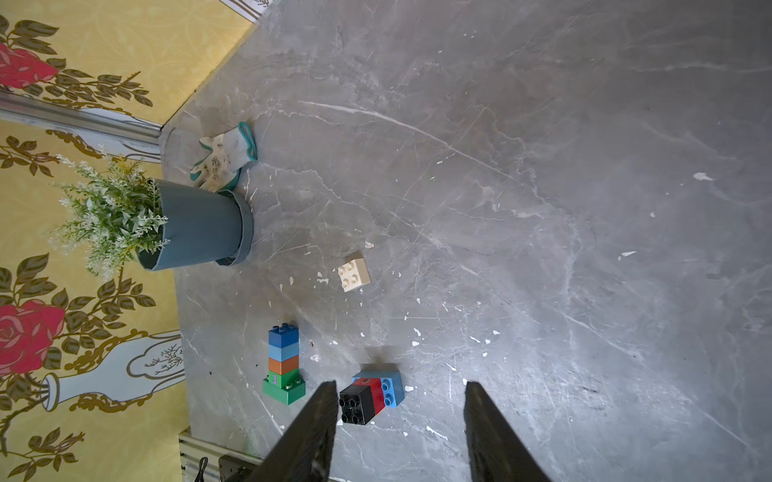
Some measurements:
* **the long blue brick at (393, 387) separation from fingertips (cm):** 25.2
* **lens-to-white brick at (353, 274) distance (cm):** 35.2
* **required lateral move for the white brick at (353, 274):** left
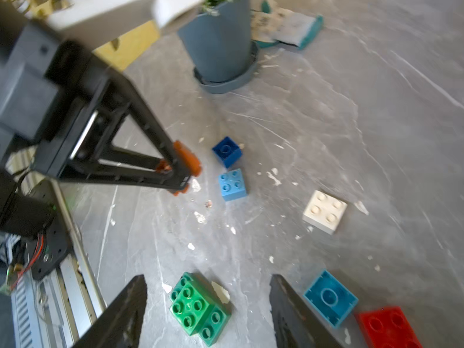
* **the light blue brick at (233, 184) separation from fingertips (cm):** 16.9
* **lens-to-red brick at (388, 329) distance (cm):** 15.7
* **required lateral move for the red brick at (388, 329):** right
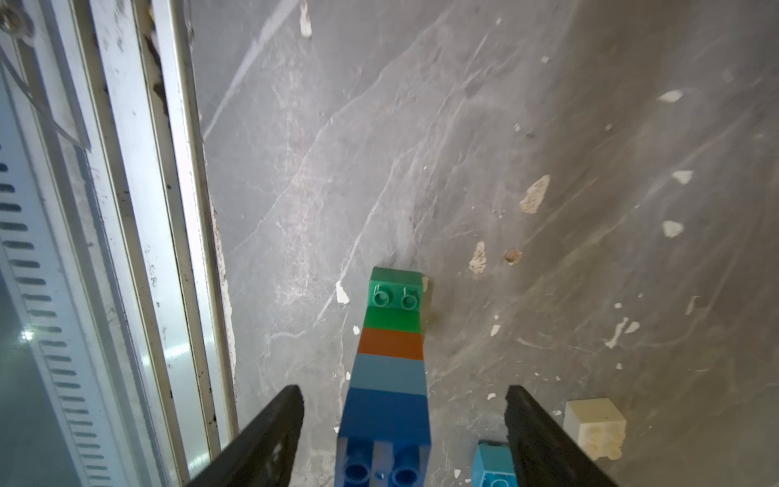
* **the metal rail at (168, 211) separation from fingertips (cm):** 16.8
